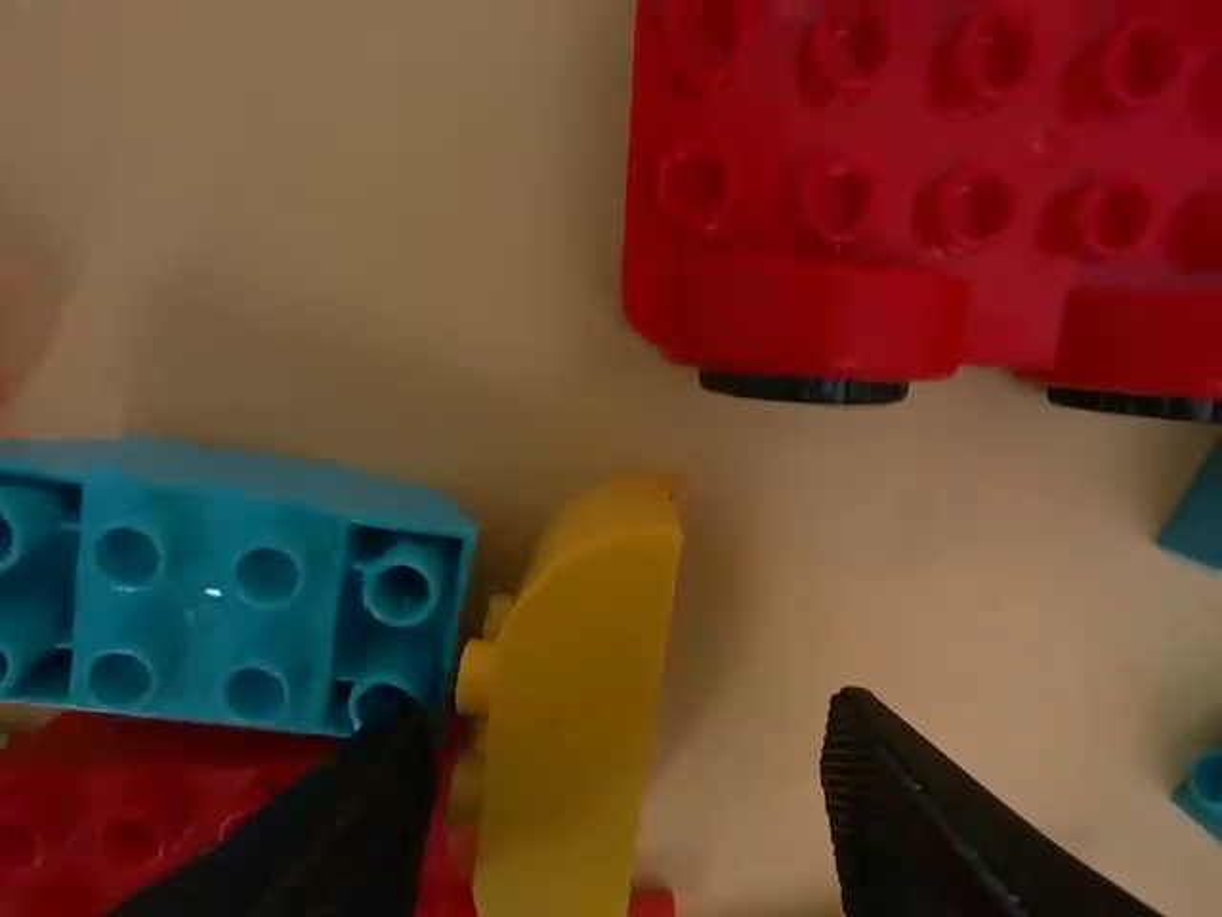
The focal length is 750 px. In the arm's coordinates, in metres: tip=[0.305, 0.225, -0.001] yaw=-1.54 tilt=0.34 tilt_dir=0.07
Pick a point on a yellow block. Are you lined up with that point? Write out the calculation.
Yellow block: at (575, 734)
Spot straight below the gripper: (631, 736)
Offset right in the image ≈ -0.007 m
Offset up in the image ≈ 0.004 m
Image right, in the arm's axes = (cos(yaw), sin(yaw)) = (cos(-1.54), sin(-1.54)) = (0.031, -1.000)
Image up, in the arm's axes = (-sin(yaw), cos(yaw)) = (1.000, 0.031)
Move = offset right * image right + offset up * image up = -0.007 * (0.031, -1.000) + 0.004 * (1.000, 0.031) = (0.004, 0.007) m
New position = tip + move = (0.305, 0.225) + (0.004, 0.007) = (0.309, 0.232) m
Distance to move = sqrt(0.004^2 + 0.007^2) = 0.008 m
Lined up (within 0.02 m)? 0.008 < 0.02, so yes
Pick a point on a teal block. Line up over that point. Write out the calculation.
Teal block: at (231, 602)
Spot straight below the gripper: (631, 736)
Offset right in the image ≈ -0.047 m
Offset up in the image ≈ 0.018 m
Image right, in the arm's axes = (cos(yaw), sin(yaw)) = (cos(-1.54), sin(-1.54)) = (0.031, -1.000)
Image up, in the arm's axes = (-sin(yaw), cos(yaw)) = (1.000, 0.031)
Move = offset right * image right + offset up * image up = -0.047 * (0.031, -1.000) + 0.018 * (1.000, 0.031) = (0.017, 0.048) m
New position = tip + move = (0.305, 0.225) + (0.017, 0.048) = (0.322, 0.273) m
Distance to move = sqrt(0.017^2 + 0.048^2) = 0.051 m
Lined up before the move (within 0.02 m)? 0.051 >= 0.02, so no
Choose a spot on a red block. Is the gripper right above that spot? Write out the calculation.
Red block: at (115, 824)
Spot straight below the gripper: (631, 736)
Offset right in the image ≈ -0.065 m
Offset up in the image ≈ -0.010 m
Image right, in the arm's axes = (cos(yaw), sin(yaw)) = (cos(-1.54), sin(-1.54)) = (0.031, -1.000)
Image up, in the arm's axes = (-sin(yaw), cos(yaw)) = (1.000, 0.031)
Move = offset right * image right + offset up * image up = -0.065 * (0.031, -1.000) + (-0.010) * (1.000, 0.031) = (-0.012, 0.065) m
New position = tip + move = (0.305, 0.225) + (-0.012, 0.065) = (0.293, 0.290) m
Distance to move = sqrt((-0.012)^2 + 0.065^2) = 0.066 m
Lined up (within 0.02 m)? 0.066 >= 0.02, so no
